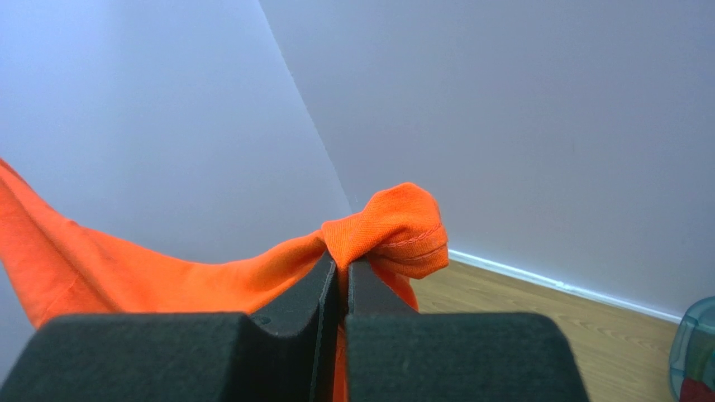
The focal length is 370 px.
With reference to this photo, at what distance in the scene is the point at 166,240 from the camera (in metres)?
0.80

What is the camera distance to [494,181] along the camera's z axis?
737 millimetres

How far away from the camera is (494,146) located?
0.69 metres

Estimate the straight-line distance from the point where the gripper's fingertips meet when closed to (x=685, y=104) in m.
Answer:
0.55

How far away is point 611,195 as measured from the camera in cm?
59.6

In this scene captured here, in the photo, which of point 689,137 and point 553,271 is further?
point 553,271

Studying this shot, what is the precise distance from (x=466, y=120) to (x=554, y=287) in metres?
0.40

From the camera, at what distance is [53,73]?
2.056ft

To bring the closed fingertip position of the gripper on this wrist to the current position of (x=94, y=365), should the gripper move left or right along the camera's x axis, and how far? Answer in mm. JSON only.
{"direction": "left", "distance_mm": 18}

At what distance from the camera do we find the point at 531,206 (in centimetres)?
71.3

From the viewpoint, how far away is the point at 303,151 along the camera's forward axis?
1001 mm

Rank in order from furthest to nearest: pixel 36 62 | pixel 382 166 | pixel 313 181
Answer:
pixel 313 181
pixel 382 166
pixel 36 62

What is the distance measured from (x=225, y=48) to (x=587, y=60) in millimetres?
712

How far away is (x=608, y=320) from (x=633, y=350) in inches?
2.47

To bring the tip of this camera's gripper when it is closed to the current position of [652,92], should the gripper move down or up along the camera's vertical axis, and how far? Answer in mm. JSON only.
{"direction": "up", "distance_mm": 167}

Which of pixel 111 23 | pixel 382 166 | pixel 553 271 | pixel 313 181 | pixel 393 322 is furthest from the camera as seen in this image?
pixel 313 181

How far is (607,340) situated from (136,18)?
1.06 m

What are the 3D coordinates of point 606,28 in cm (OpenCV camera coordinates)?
(32.3, -22.7, 46.9)

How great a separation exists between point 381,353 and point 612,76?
2.002ft

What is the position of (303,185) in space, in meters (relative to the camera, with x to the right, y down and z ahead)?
(-0.153, -0.049, 1.017)

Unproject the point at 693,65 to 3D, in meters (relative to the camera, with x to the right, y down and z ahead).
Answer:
(0.406, -0.166, 0.437)

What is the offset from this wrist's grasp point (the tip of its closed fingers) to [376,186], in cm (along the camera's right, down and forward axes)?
(5.5, -6.6, 86.1)

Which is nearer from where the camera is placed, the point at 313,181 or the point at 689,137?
the point at 689,137

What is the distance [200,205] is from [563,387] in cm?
88.7

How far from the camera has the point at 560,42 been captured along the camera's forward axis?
512 millimetres

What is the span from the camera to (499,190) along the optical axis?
0.74 metres

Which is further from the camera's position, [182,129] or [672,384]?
[182,129]
